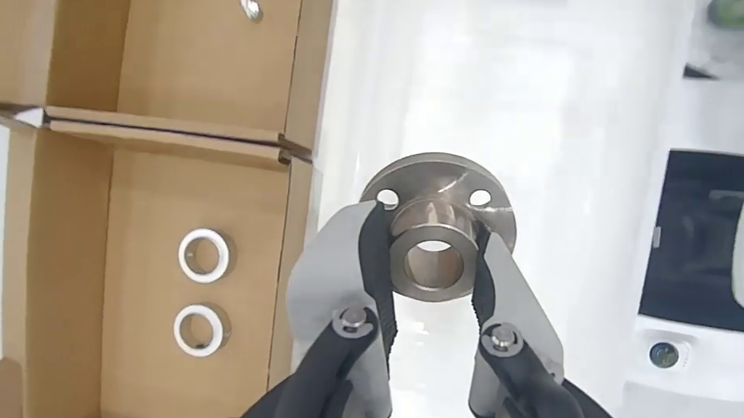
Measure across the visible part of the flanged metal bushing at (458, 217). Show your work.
Physical size ~ 4.1 cm
Opposite edges: (391, 242), (508, 200)
Size in the image = sqrt((508 - 391)**2 + (242 - 200)**2) = 124 px
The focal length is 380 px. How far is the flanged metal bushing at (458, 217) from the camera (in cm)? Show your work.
Distance from the camera = focal length * physical size / size in the image = 380 * 4.1 / 124 = 12.6 cm
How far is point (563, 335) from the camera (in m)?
0.34
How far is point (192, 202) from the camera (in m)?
0.35
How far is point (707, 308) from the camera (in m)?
0.68
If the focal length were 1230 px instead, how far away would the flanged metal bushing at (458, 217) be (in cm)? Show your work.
Distance from the camera = focal length * physical size / size in the image = 1230 * 4.1 / 124 = 40.7 cm
